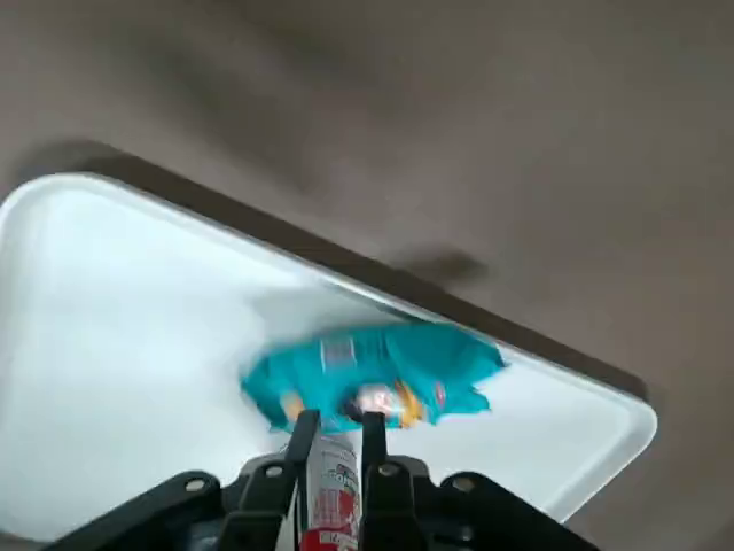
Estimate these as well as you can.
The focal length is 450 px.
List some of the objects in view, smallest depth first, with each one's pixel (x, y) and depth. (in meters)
teal snack bag: [408, 373]; 0.197 m
white tray: [129, 318]; 0.210 m

